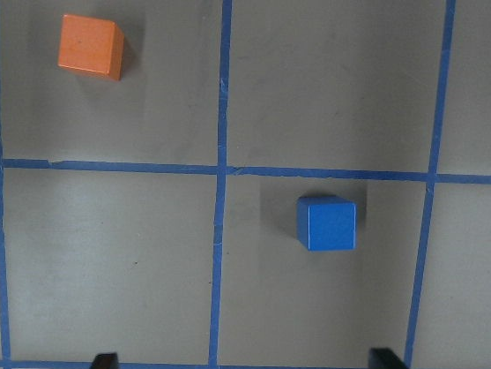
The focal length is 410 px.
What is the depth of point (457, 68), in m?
0.439
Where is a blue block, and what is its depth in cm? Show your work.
Location: (325, 218)
Edges: (297, 223), (355, 223)
Size in the image = 355 - 297 = 58 px
Physical size ≈ 6.1 cm
Depth = focal length * physical size / size in the image = 410 * 6.1 / 58 = 43.1 cm
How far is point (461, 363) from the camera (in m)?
0.496
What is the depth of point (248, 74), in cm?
43.6
